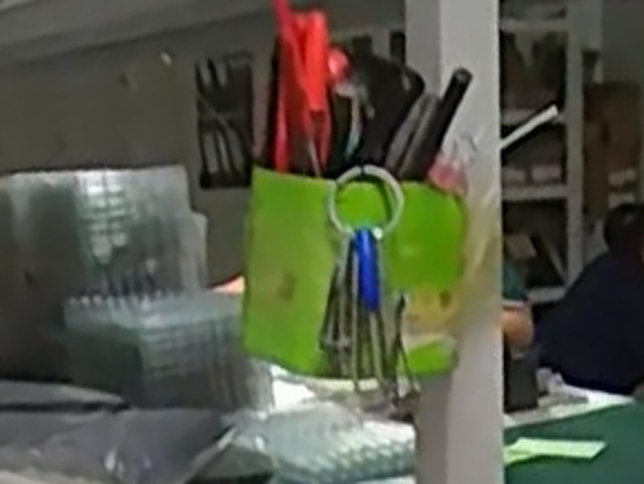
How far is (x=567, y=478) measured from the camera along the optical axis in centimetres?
162.5

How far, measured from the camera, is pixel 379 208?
621 mm

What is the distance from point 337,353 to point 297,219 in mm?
59

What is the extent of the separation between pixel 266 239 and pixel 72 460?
222 millimetres

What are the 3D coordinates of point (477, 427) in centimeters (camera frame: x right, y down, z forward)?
(7.0, 8.3, 67.6)

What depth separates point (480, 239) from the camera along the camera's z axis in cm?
66.1

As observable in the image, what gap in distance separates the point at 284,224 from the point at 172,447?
0.845 ft

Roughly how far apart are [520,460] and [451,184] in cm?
103.8

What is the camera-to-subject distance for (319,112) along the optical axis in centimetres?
62.0

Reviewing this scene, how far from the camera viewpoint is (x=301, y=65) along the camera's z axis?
0.621 metres

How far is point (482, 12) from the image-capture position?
68.4 cm

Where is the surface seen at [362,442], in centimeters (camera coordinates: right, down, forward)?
(4.4, 22.2, 166.9)

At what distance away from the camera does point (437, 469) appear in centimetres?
66.8

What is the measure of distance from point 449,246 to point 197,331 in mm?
1365

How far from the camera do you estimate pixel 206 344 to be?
1969 mm

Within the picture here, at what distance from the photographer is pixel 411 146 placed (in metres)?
0.625

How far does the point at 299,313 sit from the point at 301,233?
0.112ft

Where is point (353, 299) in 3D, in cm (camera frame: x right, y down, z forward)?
(1.2, 2.3, 60.6)
